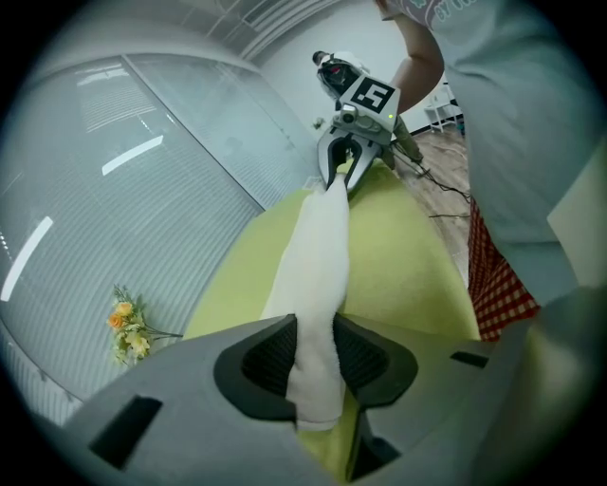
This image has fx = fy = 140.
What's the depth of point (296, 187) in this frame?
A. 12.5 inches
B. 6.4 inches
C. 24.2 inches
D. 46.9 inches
D. 46.9 inches

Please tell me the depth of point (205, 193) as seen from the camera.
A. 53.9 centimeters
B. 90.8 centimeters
A. 53.9 centimeters

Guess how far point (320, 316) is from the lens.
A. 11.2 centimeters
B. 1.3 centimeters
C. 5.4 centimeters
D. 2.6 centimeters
A. 11.2 centimeters

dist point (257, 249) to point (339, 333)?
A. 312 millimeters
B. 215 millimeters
A. 312 millimeters

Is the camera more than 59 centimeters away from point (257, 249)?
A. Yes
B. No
B. No

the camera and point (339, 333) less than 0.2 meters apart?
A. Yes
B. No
A. Yes

